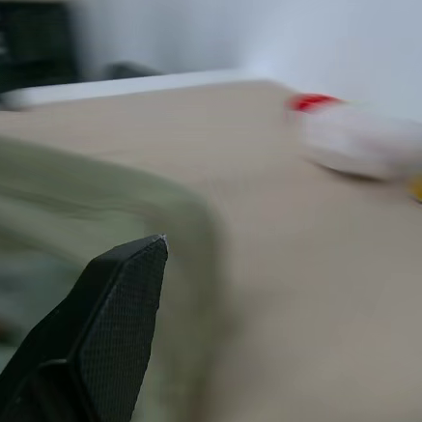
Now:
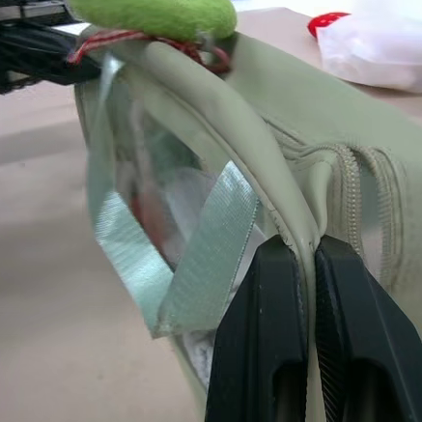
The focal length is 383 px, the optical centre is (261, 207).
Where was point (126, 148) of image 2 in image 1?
hidden
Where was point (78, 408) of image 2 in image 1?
out of view
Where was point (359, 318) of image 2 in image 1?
on the gripper
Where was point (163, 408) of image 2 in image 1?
out of view
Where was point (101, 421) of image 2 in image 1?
out of view
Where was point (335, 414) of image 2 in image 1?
on the gripper
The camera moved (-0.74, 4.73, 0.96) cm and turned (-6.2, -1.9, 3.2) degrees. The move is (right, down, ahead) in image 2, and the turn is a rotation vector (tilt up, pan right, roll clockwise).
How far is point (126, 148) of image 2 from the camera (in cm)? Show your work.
In image 1: hidden, so can't triangulate
Depth ≈ 20.5 cm
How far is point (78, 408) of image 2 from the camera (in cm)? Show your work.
In image 1: out of view, so can't triangulate
Depth ≈ 20.2 cm
